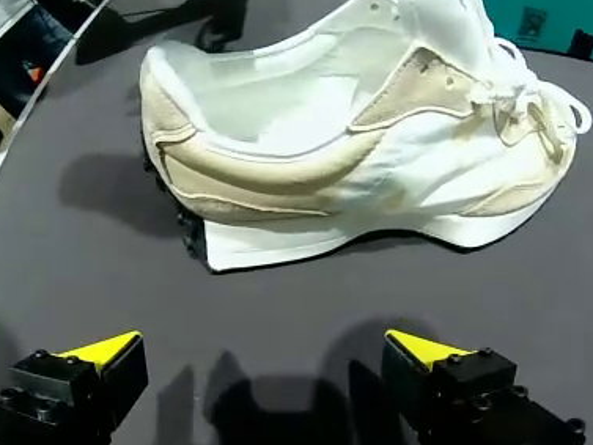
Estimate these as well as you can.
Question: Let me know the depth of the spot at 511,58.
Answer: Roughly 0.135 m.

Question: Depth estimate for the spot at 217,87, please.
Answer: Roughly 0.138 m.

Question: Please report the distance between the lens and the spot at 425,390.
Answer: Roughly 0.079 m.

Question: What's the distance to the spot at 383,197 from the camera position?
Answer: Roughly 0.150 m.

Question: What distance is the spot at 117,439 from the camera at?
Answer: Roughly 0.143 m.

